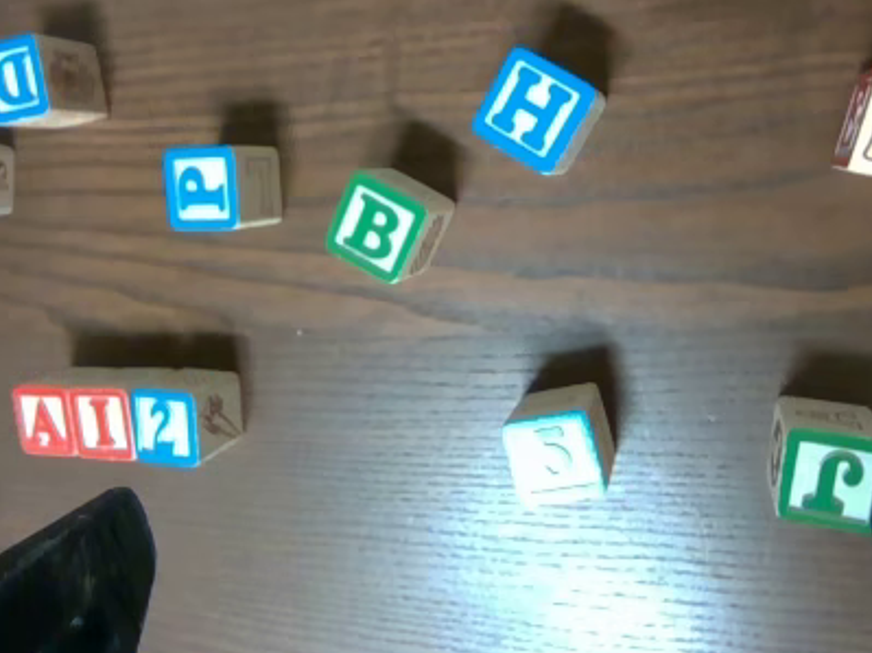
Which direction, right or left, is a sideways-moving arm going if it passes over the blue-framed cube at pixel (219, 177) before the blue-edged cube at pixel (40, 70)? left
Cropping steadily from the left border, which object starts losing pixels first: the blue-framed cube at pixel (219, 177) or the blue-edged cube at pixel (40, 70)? the blue-edged cube
